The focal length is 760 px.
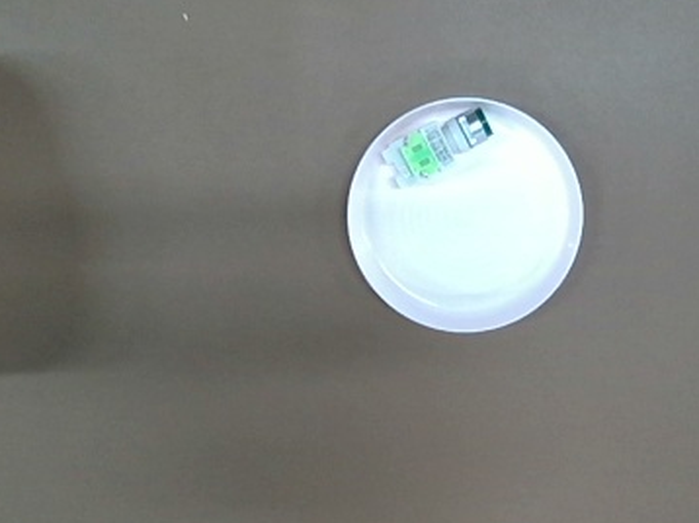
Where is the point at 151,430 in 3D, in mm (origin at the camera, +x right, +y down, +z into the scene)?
(-169, 147, 678)

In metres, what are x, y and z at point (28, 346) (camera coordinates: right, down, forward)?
(-0.267, 0.073, 0.677)

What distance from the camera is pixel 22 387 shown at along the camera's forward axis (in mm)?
686

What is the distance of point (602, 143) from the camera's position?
0.58 metres

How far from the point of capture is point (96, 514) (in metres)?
0.70

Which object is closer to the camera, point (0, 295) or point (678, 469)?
point (678, 469)

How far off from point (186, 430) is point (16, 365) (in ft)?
0.50

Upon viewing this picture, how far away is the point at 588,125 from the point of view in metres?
0.58

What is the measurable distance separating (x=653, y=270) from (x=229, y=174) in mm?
351

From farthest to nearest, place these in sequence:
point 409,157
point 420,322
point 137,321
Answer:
1. point 137,321
2. point 420,322
3. point 409,157

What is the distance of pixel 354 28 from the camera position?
1.940 ft

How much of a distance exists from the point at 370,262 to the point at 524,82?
0.19 meters

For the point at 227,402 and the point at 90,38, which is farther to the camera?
the point at 227,402

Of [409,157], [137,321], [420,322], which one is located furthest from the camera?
[137,321]

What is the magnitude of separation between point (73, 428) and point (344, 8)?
422 mm

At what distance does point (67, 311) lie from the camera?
26.24 inches

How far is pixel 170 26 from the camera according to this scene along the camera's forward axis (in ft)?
2.00

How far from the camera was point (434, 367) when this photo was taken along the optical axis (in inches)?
24.94

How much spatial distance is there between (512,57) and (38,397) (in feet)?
1.60

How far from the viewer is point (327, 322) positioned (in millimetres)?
639

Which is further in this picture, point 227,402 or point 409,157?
point 227,402

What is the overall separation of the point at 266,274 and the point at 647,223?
12.33 inches

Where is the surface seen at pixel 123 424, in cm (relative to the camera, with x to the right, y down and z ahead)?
(-19.2, 14.2, 68.0)
